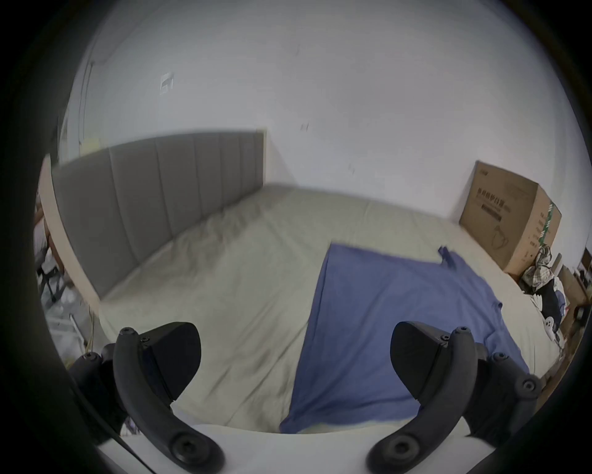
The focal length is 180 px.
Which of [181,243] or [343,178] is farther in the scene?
[343,178]

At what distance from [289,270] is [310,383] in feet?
0.908

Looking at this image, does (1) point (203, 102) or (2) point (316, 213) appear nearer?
(2) point (316, 213)

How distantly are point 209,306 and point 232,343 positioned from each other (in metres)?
0.102

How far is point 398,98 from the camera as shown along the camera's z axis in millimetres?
718

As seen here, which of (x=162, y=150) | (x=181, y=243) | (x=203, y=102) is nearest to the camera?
(x=162, y=150)

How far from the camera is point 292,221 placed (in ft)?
2.254

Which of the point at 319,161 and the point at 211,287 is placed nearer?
the point at 211,287

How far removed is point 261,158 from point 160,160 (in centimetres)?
74.3

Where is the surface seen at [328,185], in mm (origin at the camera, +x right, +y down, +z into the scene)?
(215, -351, 1131)

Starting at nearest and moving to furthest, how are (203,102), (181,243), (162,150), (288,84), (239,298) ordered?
(239,298), (162,150), (181,243), (288,84), (203,102)

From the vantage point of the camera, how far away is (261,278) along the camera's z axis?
1.356 ft

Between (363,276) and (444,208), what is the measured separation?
1.075 metres

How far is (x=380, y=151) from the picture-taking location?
92.8 cm

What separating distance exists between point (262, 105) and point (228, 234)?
955mm

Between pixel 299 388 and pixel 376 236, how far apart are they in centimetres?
56.7

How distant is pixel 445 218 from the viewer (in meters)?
0.963

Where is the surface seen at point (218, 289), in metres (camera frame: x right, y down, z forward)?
(-0.181, 0.121, 0.370)

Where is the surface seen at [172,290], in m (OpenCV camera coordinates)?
(-0.299, 0.129, 0.344)

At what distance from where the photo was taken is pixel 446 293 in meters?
0.370

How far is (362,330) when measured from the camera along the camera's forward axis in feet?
0.988

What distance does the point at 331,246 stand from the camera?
0.547 metres

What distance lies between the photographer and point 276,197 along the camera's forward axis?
36.30 inches
